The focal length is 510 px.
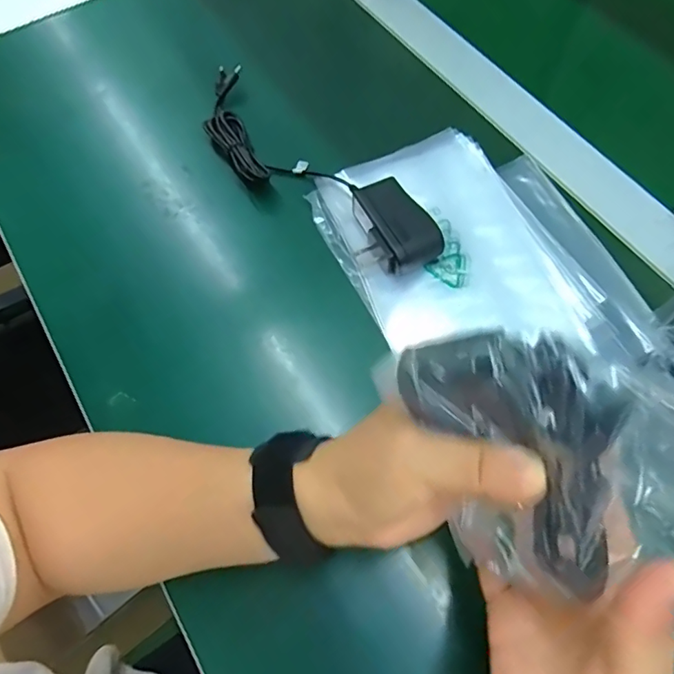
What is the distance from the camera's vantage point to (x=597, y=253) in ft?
1.278

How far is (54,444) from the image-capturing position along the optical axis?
0.292 meters

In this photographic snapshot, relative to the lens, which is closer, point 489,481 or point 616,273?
point 489,481

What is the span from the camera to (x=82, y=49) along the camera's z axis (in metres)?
0.515

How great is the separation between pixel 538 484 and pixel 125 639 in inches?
23.74

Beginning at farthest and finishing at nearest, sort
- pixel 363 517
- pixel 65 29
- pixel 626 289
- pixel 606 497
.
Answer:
pixel 65 29 > pixel 626 289 > pixel 363 517 > pixel 606 497

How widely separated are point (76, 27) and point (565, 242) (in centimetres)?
52.3

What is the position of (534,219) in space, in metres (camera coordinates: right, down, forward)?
(0.158, -0.094, 0.405)

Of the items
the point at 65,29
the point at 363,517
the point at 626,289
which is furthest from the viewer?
the point at 65,29

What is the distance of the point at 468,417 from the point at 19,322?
1.677ft

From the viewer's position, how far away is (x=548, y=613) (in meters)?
0.218

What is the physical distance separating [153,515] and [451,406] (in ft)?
0.611

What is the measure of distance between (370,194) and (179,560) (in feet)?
0.904

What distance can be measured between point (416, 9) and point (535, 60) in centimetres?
56.1

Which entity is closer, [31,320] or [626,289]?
[626,289]

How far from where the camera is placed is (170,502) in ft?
0.932

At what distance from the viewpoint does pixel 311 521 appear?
0.768ft

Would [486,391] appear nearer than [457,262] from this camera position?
Yes

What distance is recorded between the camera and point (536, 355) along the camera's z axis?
0.595 ft

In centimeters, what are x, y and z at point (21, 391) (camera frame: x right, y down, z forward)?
(-34.8, 6.0, 57.4)

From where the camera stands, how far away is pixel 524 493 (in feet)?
0.610

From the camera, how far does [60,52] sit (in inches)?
20.31

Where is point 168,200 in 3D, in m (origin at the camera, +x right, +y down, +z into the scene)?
(-0.139, -0.113, 0.425)
